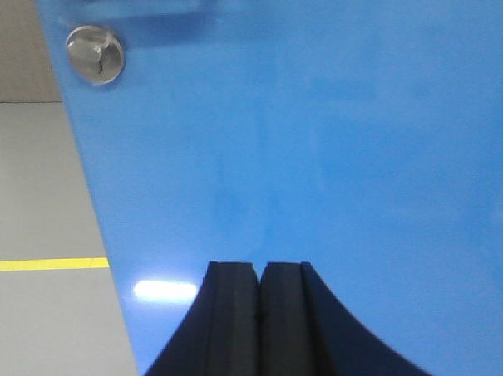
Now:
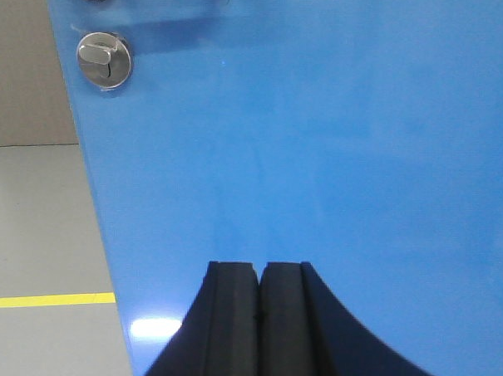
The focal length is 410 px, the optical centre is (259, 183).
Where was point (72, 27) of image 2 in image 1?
[60, 20]
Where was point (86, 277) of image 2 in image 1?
[82, 241]
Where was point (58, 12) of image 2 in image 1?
[45, 4]
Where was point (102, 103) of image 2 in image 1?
[94, 98]
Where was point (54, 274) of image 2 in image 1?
[51, 238]
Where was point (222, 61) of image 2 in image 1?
[218, 57]
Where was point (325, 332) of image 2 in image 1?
on the gripper
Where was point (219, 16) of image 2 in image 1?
[214, 11]
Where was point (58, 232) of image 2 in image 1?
[53, 196]
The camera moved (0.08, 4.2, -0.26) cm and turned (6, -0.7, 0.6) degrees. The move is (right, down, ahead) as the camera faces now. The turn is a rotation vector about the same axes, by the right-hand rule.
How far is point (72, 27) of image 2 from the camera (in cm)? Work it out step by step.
Same point in image 1: (60, 20)
Lens distortion: small
Corrected for the turn = (60, 20) rotated by (-6, 0.7, -0.6) degrees = (71, 71)
Parallax in y = 71 - 27 = 44 px
Pixels from centre = 71 - 183 = -112 px
Depth = (focal length × move down - pixels from centre × move ahead) / parallax = (410 × 4.2 - (-112) × (-0.26)) / 44 = (1722 - 29.12) / 44 = 1692.88 / 44 = 38.5 cm
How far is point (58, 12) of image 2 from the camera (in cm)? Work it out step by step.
Same point in image 1: (45, 4)
Lens distortion: small
Corrected for the turn = (45, 4) rotated by (-6, 0.7, -0.6) degrees = (58, 56)
Parallax in y = 56 - 12 = 44 px
Pixels from centre = 56 - 183 = -127 px
Depth = (focal length × move down - pixels from centre × move ahead) / parallax = (410 × 4.2 - (-127) × (-0.26)) / 44 = (1722 - 33.02) / 44 = 1688.98 / 44 = 38.4 cm
